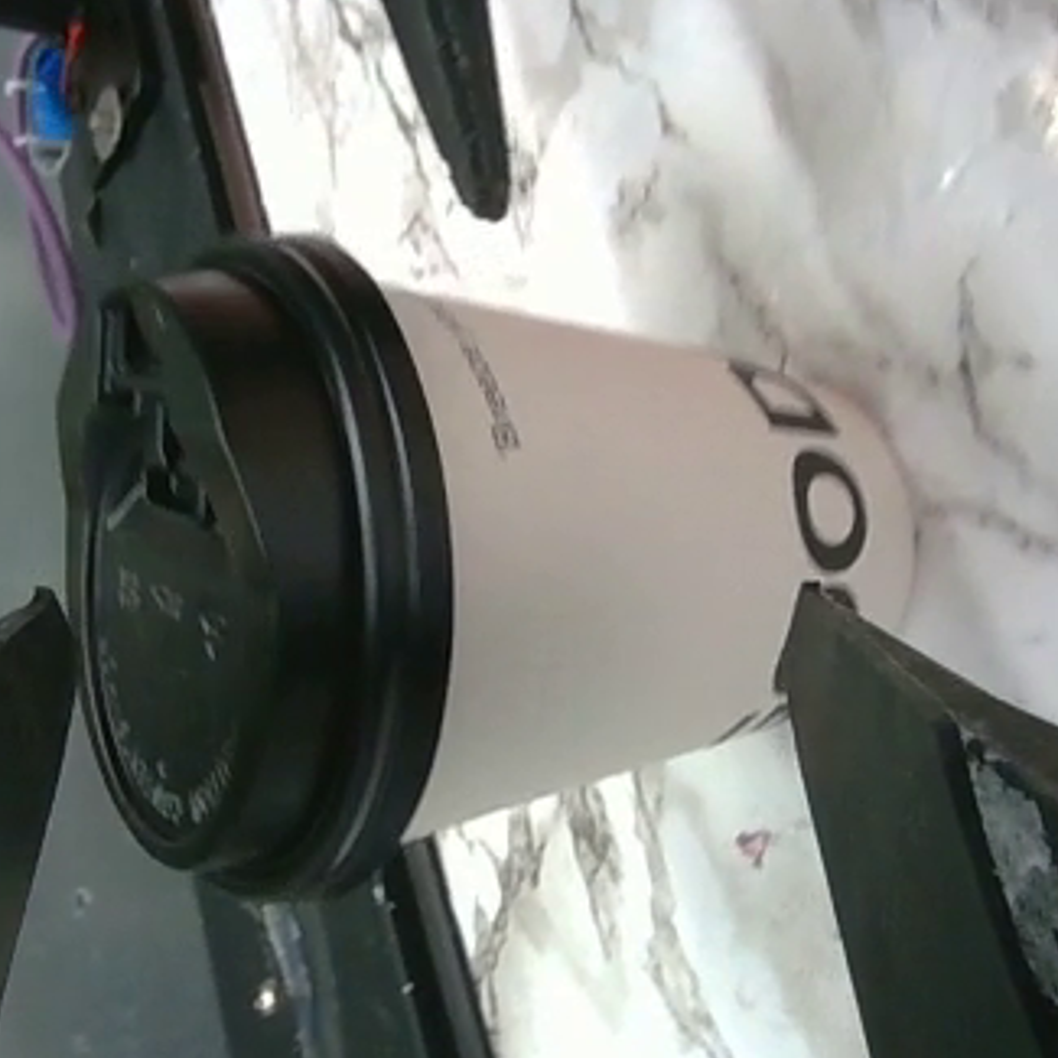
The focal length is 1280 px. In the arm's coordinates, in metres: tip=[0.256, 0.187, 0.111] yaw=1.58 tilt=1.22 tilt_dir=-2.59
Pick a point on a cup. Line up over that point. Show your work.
Cup: pixel (502, 564)
Spot straight below the gripper: (425, 641)
Gap right in the picture ~ 0.005 m
Gap up in the picture ~ 0.009 m
Picture right, in the arm's axes = (cos(yaw), sin(yaw)) = (cos(1.58), sin(1.58)) = (-0.009, 1.000)
Picture up, in the arm's axes = (-sin(yaw), cos(yaw)) = (-1.000, -0.009)
Move = gap right * picture right + gap up * picture up = 0.005 * (-0.009, 1.000) + 0.009 * (-1.000, -0.009) = (-0.009, 0.005) m
New position = tip + move = (0.256, 0.187) + (-0.009, 0.005) = (0.247, 0.192) m
Length of the move = sqrt((-0.009)**2 + 0.005**2) = 0.010 m
Lined up already (within 0.02 m)? 0.010 < 0.02, so yes
